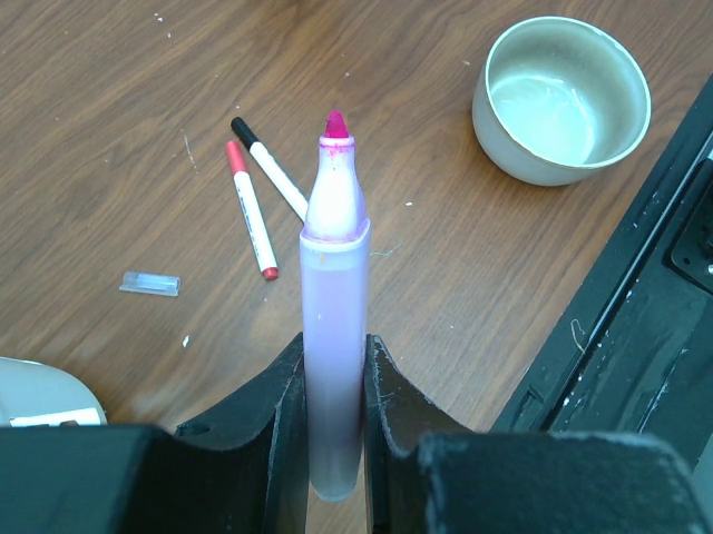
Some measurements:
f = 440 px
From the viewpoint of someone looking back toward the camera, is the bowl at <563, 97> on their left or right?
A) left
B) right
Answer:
A) left
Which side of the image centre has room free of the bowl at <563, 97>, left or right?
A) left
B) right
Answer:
A) left
